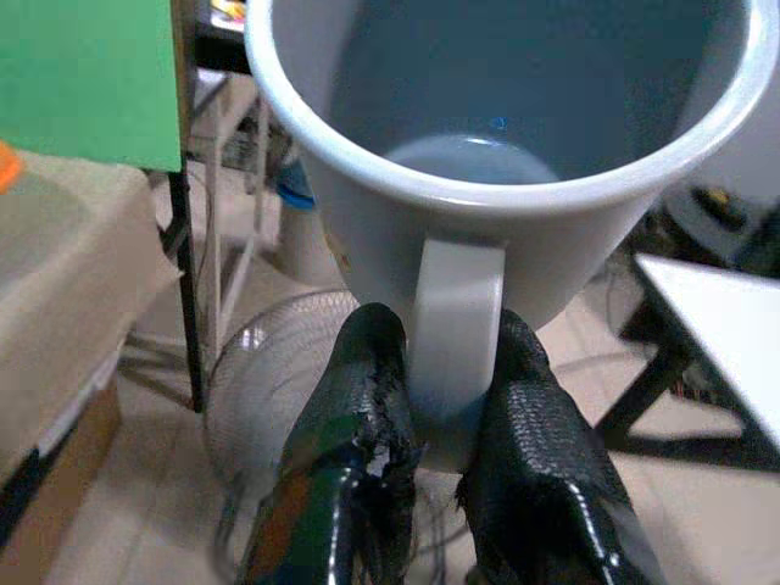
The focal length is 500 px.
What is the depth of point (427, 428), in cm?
7.0
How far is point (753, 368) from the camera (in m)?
0.394
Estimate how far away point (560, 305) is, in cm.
11.2
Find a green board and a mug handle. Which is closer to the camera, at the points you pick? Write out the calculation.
Green board: at (88, 76), depth: about 37.2 cm
Mug handle: at (456, 313), depth: about 6.8 cm
Comparison: 6.8 < 37.2
Closer to the camera: mug handle
